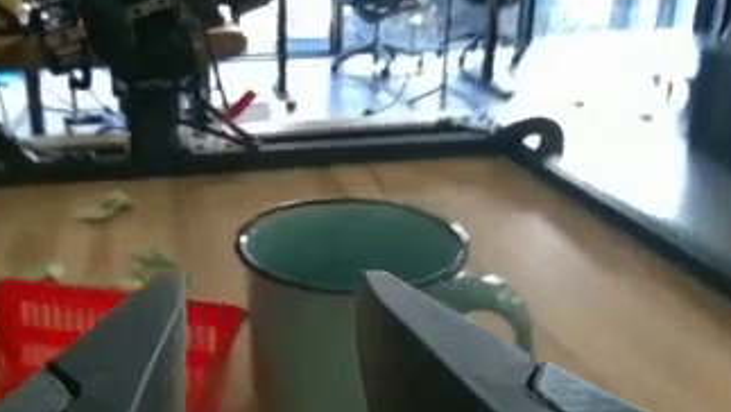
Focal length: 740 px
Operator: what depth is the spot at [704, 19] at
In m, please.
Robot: approximately 4.267 meters
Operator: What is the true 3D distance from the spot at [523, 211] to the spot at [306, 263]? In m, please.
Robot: approximately 0.319 meters
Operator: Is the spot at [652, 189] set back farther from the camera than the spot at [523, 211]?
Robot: yes
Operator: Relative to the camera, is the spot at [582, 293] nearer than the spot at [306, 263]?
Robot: no
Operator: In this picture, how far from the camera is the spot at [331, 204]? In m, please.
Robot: approximately 0.415 meters
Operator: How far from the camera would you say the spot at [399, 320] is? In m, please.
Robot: approximately 0.093 meters
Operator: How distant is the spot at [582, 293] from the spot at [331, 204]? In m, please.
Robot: approximately 0.213 meters
